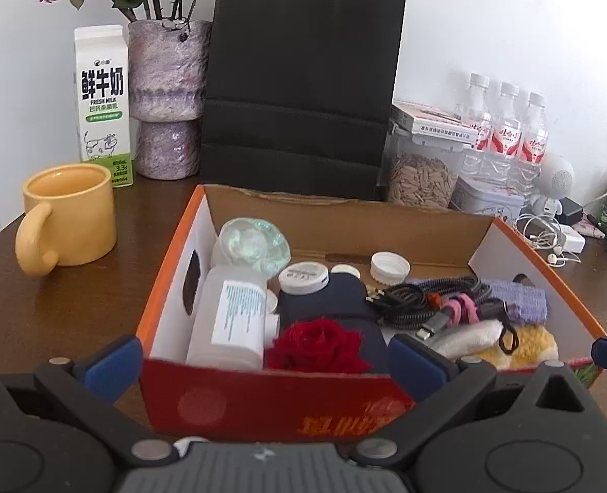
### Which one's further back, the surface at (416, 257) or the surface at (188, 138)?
The surface at (188, 138).

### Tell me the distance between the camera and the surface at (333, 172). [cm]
Approximately 53.7 cm.

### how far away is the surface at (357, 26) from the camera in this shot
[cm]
Approximately 44.3 cm.

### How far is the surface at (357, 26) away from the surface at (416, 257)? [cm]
Approximately 30.5 cm.

